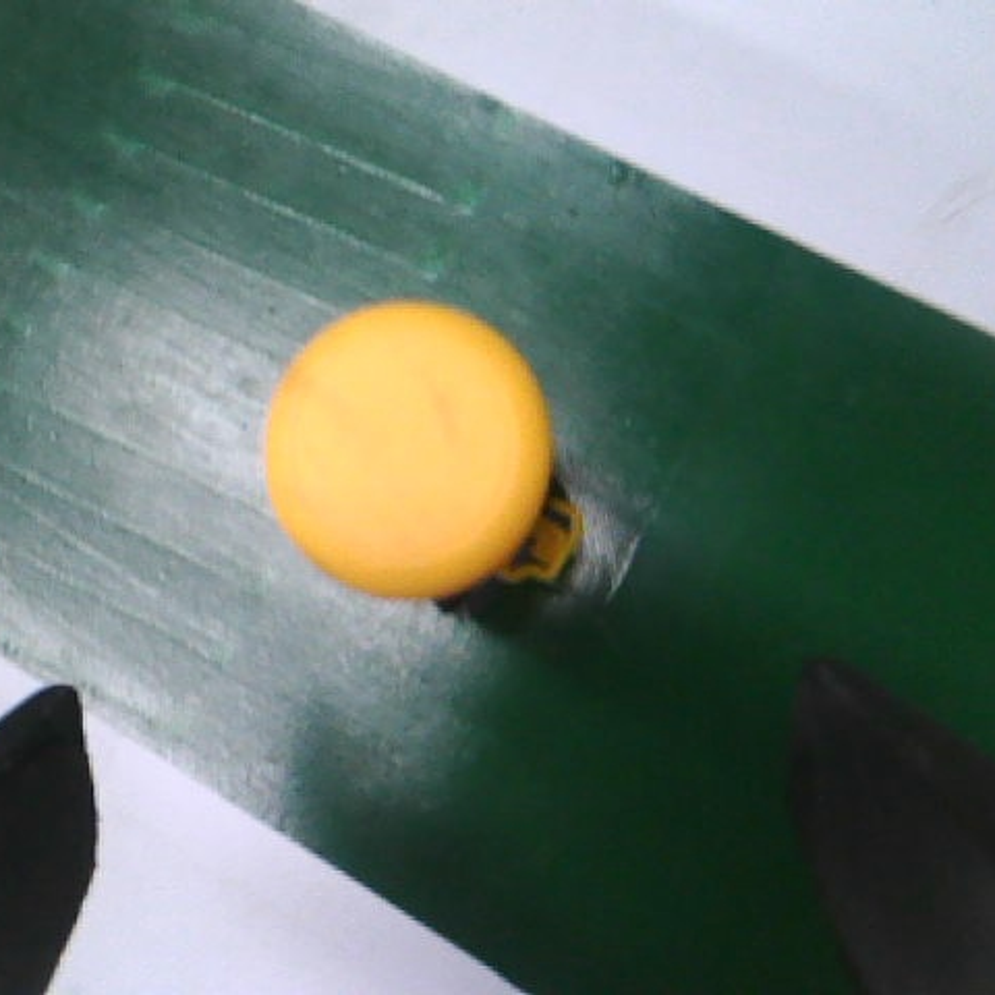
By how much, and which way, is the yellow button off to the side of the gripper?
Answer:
0.6 centimeters to the left.
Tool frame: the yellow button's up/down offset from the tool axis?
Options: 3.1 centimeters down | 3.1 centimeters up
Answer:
3.1 centimeters up
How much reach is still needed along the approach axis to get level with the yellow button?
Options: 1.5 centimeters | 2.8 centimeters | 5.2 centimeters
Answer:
2.8 centimeters
